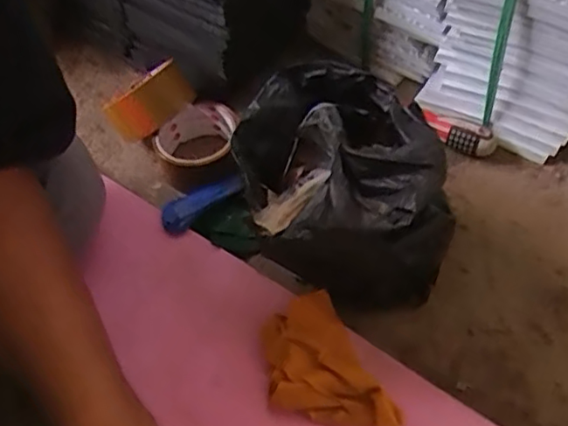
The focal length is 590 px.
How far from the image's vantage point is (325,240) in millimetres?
426

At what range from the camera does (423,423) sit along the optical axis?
1.497ft

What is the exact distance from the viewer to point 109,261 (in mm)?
548

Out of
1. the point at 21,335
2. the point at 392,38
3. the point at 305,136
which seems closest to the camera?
the point at 21,335

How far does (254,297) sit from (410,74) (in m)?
0.320

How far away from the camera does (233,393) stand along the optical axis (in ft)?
1.567

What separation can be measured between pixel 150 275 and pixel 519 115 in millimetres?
394

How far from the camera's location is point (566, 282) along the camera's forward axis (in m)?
0.539

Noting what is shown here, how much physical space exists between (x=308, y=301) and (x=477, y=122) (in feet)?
0.861

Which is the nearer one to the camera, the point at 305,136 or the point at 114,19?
the point at 305,136

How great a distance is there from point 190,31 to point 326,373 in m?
0.365

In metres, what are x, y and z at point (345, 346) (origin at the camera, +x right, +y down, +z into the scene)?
(0.050, 0.109, 0.484)

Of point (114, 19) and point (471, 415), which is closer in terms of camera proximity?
point (471, 415)

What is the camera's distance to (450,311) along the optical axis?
527 millimetres

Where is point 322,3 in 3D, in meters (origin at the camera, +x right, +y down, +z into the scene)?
(0.043, -0.235, 0.665)

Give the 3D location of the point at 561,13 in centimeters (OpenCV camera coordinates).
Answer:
(23.5, -16.9, 50.5)

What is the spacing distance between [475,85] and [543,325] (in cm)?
24.4

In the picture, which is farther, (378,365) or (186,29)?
(186,29)

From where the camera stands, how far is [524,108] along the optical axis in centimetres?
59.4

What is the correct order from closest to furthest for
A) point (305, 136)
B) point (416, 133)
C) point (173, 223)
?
1. point (416, 133)
2. point (305, 136)
3. point (173, 223)

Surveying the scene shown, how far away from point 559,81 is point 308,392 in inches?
14.48

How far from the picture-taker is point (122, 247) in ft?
1.821

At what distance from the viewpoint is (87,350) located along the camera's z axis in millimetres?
377
